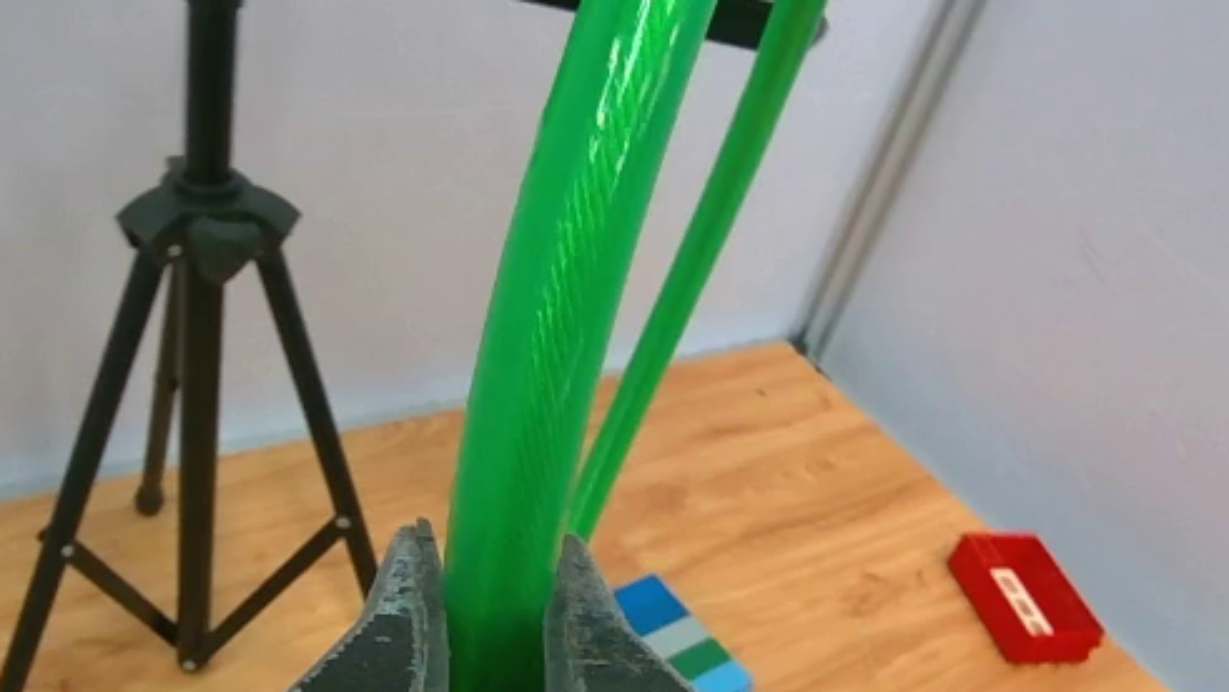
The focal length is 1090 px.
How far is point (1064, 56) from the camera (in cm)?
79.9
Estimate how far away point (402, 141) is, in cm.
69.6
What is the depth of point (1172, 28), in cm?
73.0
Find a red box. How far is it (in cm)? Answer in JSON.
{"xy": [1037, 618], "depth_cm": 76.3}
